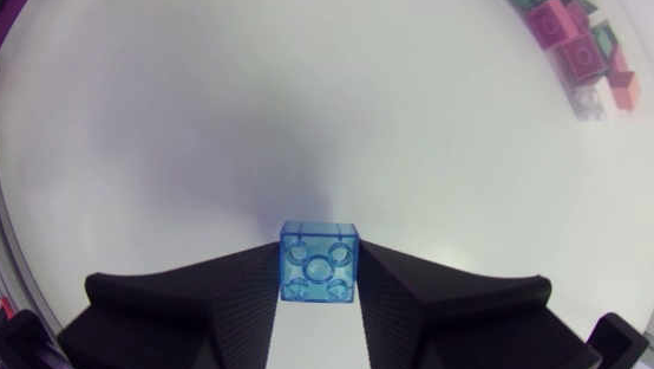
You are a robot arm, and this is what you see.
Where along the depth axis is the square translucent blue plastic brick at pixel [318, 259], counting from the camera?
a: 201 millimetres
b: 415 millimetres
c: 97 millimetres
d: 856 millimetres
c
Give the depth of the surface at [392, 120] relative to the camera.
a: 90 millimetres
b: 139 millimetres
b
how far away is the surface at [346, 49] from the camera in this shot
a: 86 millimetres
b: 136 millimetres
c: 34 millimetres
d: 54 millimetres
b
